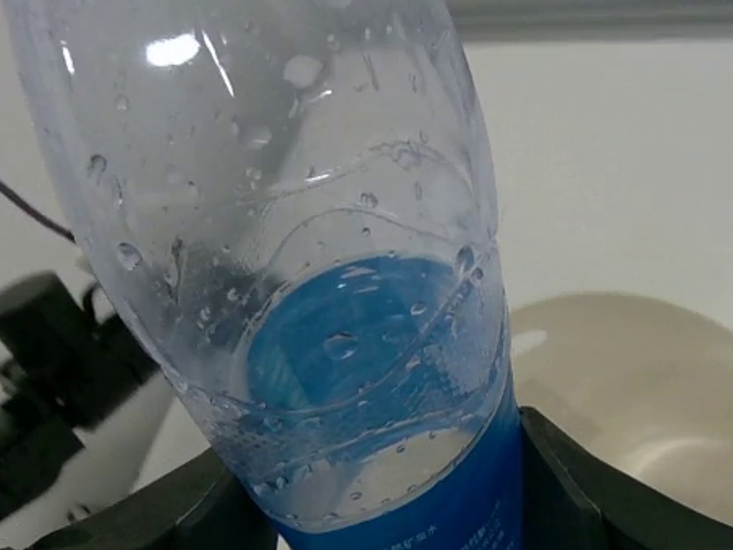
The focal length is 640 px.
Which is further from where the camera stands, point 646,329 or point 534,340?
point 534,340

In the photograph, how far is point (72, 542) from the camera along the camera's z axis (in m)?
0.073

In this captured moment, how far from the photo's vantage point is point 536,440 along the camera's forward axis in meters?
0.113

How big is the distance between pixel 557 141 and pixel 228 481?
0.587 m

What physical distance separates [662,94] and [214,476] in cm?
59.0

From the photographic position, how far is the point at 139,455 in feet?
2.995

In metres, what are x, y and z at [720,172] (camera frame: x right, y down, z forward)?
(0.291, -0.085, 0.510)

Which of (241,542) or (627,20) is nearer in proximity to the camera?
(241,542)

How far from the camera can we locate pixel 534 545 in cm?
11.1

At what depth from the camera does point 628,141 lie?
57.6 cm

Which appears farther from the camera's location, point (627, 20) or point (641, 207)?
point (627, 20)

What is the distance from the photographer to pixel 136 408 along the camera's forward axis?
89.4 centimetres

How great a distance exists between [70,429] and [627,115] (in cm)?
54.1

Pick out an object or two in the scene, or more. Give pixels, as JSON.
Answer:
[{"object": "bin", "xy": [673, 392]}]

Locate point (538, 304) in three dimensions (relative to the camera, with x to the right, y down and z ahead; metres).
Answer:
(0.078, 0.014, 0.283)

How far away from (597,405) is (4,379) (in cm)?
40.4

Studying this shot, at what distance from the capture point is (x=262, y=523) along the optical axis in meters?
0.114

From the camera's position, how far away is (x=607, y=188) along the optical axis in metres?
0.568
